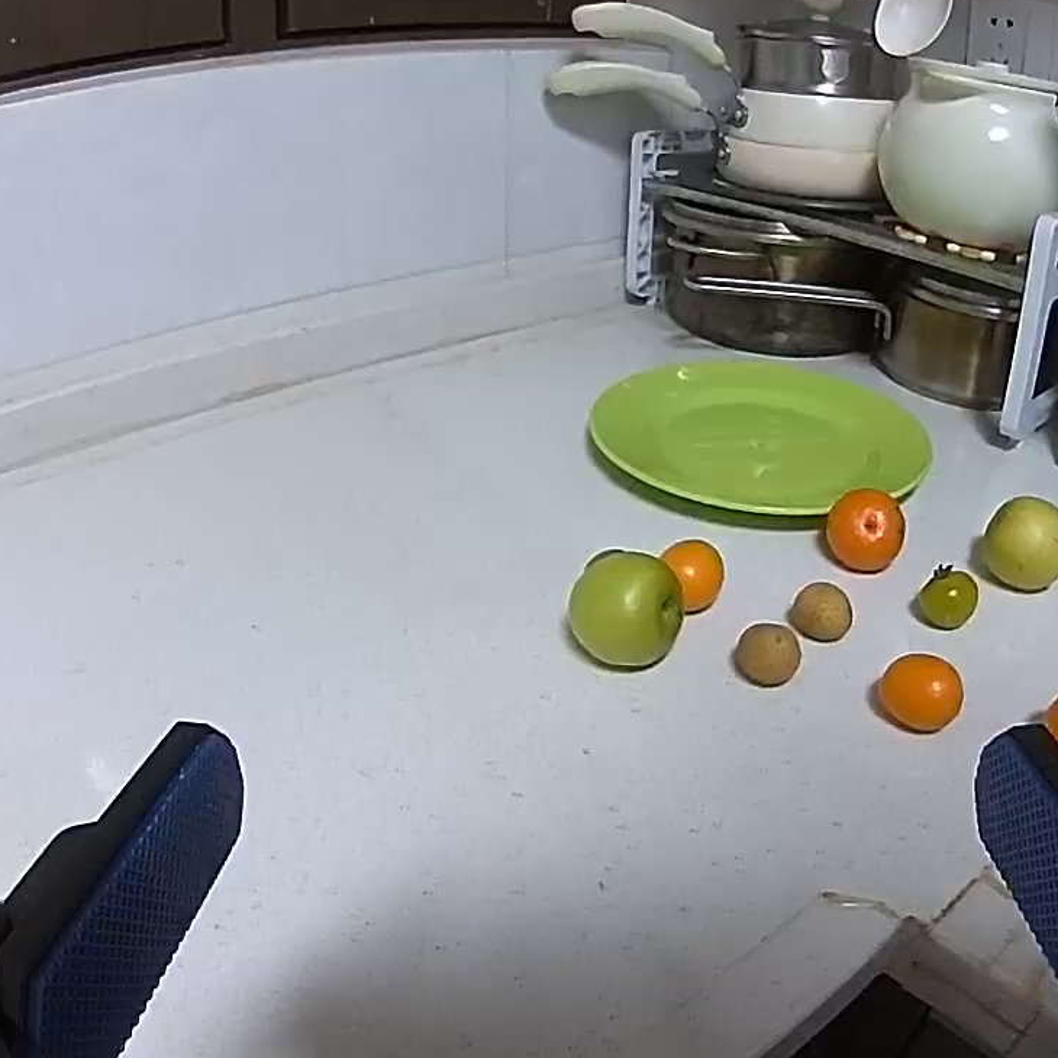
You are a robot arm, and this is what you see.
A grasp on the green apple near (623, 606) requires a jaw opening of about 5 cm.
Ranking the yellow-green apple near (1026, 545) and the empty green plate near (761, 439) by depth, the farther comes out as the empty green plate.
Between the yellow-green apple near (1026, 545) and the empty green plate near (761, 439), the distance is 21 cm.
